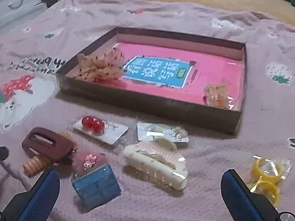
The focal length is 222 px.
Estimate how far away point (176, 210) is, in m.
0.20
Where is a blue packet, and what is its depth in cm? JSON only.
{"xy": [97, 186], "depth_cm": 21.1}
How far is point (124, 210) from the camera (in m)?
0.21
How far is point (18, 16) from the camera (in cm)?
135.8
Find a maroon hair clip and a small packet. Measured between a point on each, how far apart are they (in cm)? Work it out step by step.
Maroon hair clip: at (48, 145), depth ≈ 25.9 cm
Small packet: at (218, 94), depth ≈ 30.9 cm
Difference in the image plane ≈ 23.8 cm
Depth difference = 30.9 − 25.9 = 5.0 cm
Distance = √(difference in the image plane² + depth difference²) = √(23.8² + 5.0²) = 24.3 cm
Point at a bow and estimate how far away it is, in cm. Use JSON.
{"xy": [102, 67], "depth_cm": 39.3}
